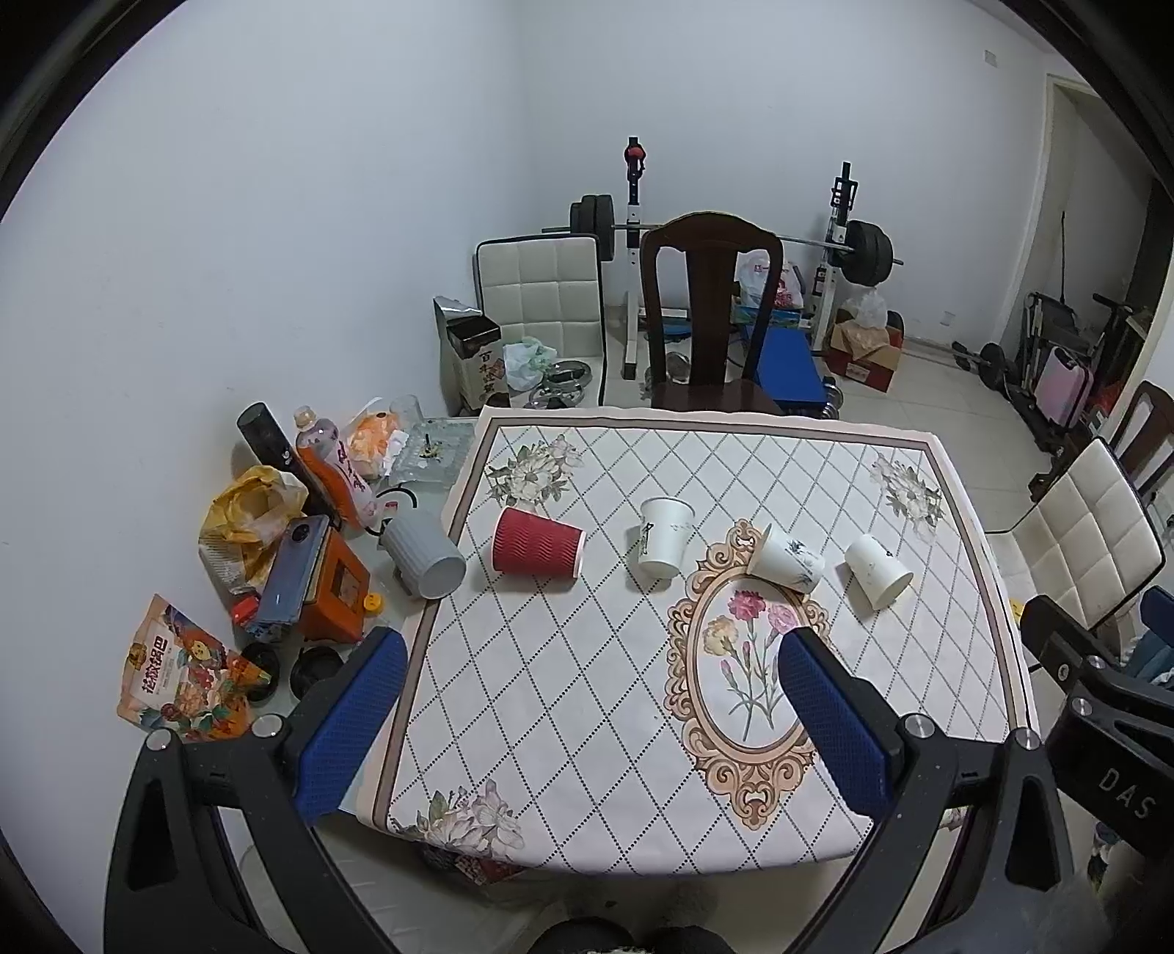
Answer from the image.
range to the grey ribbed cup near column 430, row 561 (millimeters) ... 530
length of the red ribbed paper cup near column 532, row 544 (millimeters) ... 110
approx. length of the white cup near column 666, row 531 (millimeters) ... 103
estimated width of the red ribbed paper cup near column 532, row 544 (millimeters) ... 74
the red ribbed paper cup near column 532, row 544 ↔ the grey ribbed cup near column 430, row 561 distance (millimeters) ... 130
